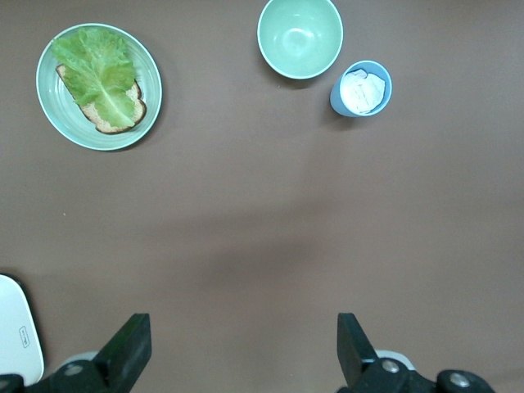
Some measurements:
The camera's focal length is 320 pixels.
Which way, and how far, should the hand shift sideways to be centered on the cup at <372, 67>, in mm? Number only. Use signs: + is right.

+172

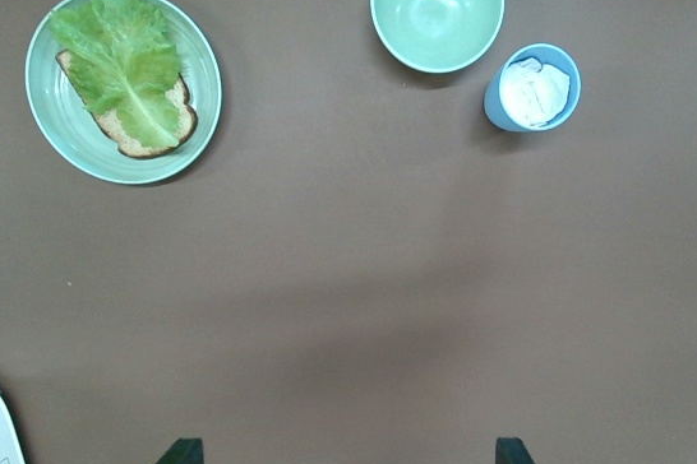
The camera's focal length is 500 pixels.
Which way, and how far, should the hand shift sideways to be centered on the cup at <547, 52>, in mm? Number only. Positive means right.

+169

